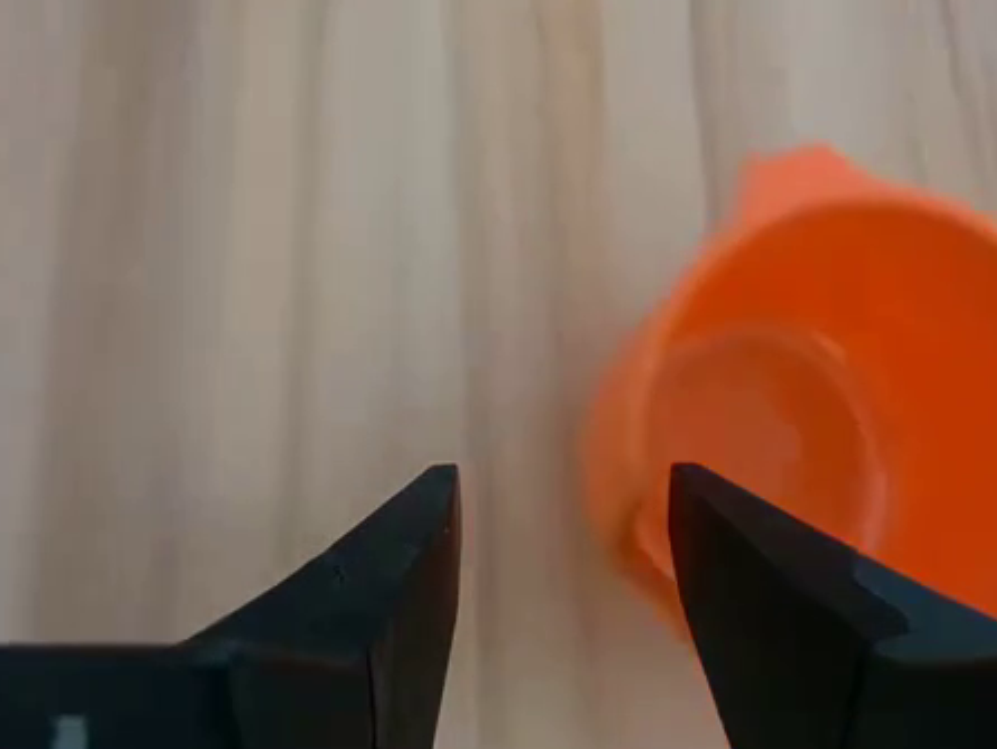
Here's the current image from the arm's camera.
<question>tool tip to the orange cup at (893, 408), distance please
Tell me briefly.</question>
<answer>I'd put it at 84 mm.</answer>
